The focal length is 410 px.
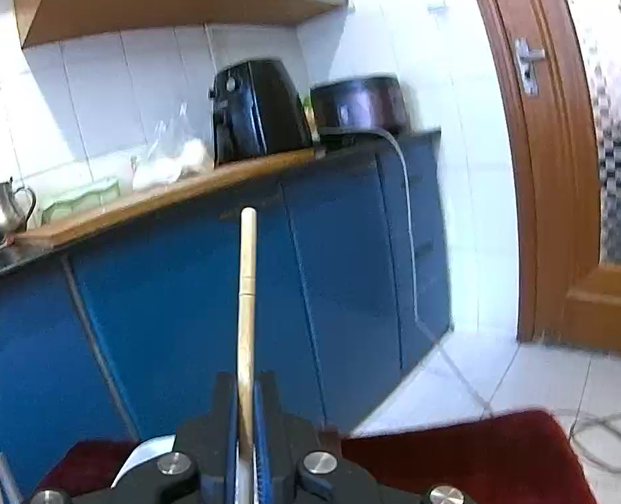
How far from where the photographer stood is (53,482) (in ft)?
1.152

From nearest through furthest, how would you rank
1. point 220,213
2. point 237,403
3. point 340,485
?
point 340,485, point 237,403, point 220,213

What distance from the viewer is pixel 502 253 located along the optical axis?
4.509ft

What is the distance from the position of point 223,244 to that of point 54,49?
809 mm

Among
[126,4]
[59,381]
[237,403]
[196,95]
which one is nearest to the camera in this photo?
[237,403]

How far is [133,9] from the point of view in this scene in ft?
2.974

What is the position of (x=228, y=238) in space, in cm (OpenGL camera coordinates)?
(-15.5, 2.5, -76.9)

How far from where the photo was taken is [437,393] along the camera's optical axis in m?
1.251

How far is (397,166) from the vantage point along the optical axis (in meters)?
1.212

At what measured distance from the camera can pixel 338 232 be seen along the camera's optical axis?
1017mm

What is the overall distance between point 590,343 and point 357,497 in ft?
5.064

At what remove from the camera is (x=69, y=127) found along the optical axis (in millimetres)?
961

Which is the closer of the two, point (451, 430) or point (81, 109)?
point (451, 430)

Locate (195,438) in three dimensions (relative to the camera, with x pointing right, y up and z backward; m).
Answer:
(-0.026, -0.044, -0.086)

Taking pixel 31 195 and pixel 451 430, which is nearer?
pixel 451 430

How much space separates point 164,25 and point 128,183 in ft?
1.828

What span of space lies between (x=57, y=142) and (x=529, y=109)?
4.639 feet

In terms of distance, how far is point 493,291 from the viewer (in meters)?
1.439

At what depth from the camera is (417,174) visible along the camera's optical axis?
131.2 centimetres

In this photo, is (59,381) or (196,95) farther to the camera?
(196,95)

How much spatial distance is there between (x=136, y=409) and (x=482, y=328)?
4.343ft

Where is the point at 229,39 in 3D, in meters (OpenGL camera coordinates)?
(-0.266, 0.786, -1.344)

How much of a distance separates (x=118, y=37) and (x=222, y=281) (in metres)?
0.880
